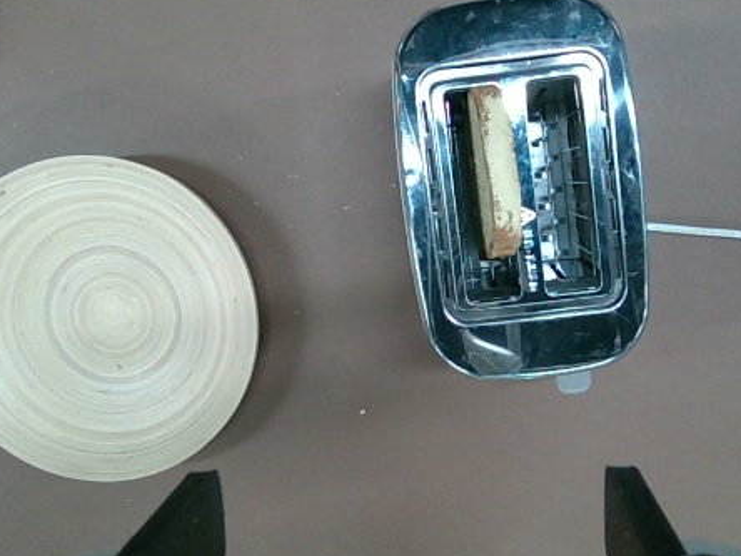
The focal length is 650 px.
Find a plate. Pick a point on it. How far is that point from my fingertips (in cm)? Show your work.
Where the fingertips would meet: pixel (415, 480), depth ≈ 16.4 cm
Plate: pixel (95, 301), depth ≈ 61.2 cm
Forward = object depth - fingertip depth = 61.2 - 16.4 = 44.8 cm
Right of the fingertips ≈ -33.5 cm
Down from the fingertips ≈ -0.6 cm
Straight-line distance = sqrt(forward^2 + right^2 + down^2) = sqrt(44.8^2 + (-33.5)^2 + (-0.6)^2) = 55.9 cm
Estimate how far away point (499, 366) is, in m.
0.429
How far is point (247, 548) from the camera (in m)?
0.645
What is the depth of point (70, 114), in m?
0.610
